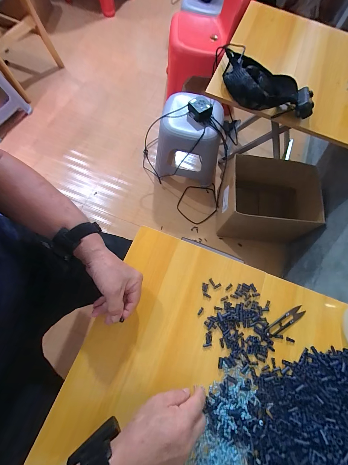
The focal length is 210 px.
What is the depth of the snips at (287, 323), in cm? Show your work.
Opposite edges: (268, 336), (304, 310)
Real span ≈ 8.9 cm
Apparent span = √((304 - 268)² + (336 - 310)²) = 44 px
Depth = focal length × real span / apparent span = 210 × 8.9 / 44 = 42.5 cm
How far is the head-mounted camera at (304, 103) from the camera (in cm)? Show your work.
Opposite edges: (307, 86), (302, 119)
Real span ≈ 9.7 cm
Apparent span = √((307 - 302)² + (119 - 86)²) = 33 px
Depth = focal length × real span / apparent span = 210 × 9.7 / 33 = 61.7 cm
